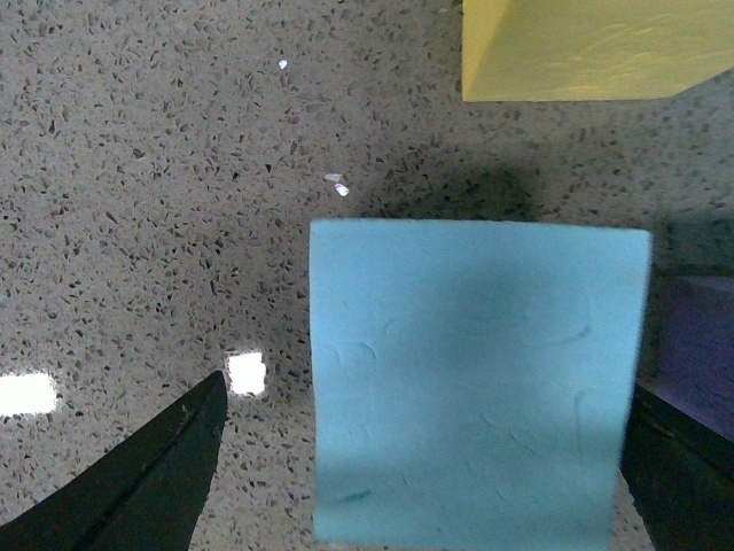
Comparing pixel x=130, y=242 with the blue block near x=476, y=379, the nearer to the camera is the blue block near x=476, y=379.
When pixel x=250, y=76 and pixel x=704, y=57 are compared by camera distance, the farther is pixel x=250, y=76.
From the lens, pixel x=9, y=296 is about 14.0 centimeters away.
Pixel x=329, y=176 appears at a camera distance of 12.7 centimeters.
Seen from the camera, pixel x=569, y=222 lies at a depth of 12.4 centimeters.
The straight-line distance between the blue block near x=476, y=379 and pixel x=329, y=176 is 7.5 centimeters.
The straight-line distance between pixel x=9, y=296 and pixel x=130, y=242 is 4.4 centimeters.
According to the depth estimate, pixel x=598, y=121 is 12.0 centimeters from the camera.
